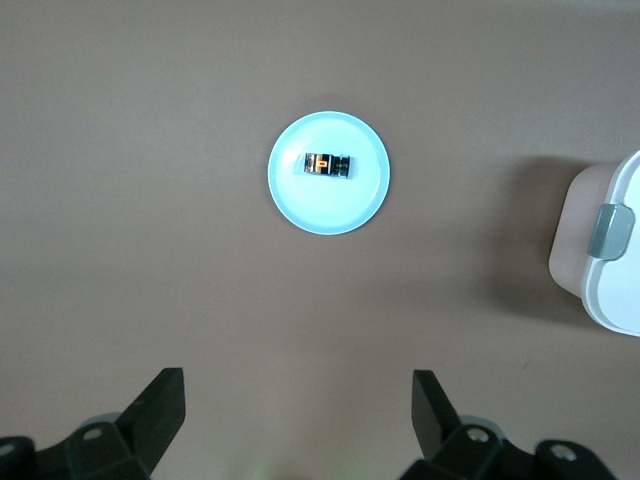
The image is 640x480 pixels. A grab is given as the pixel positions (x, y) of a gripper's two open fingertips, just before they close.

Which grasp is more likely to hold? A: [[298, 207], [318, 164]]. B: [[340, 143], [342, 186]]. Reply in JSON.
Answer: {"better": "B", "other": "too_narrow"}

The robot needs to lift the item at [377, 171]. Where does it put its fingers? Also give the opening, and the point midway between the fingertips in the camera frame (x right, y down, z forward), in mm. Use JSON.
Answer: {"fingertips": [[282, 224], [305, 202]], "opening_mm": 51, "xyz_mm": [-47, -49, 619]}

